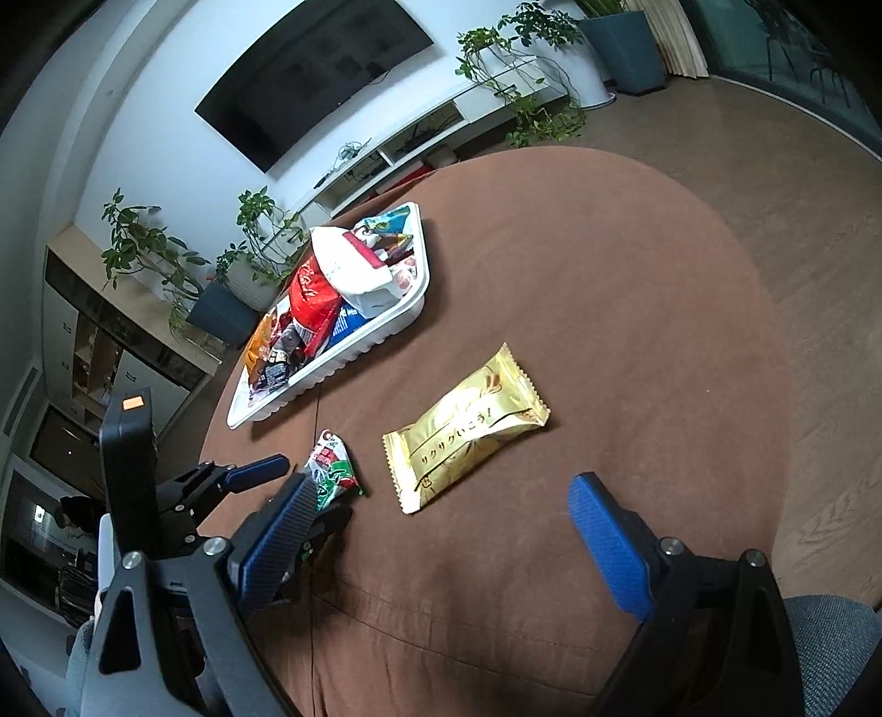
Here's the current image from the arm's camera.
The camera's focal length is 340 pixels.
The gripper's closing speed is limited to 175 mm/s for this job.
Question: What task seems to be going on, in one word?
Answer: Sorting

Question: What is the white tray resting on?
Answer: The white tray is on the round brown surface.

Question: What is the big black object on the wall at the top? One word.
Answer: Television

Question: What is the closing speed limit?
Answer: The closing speed limit is 175 mm/s.

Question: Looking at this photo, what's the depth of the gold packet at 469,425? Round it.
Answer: approximately 0.16 meters

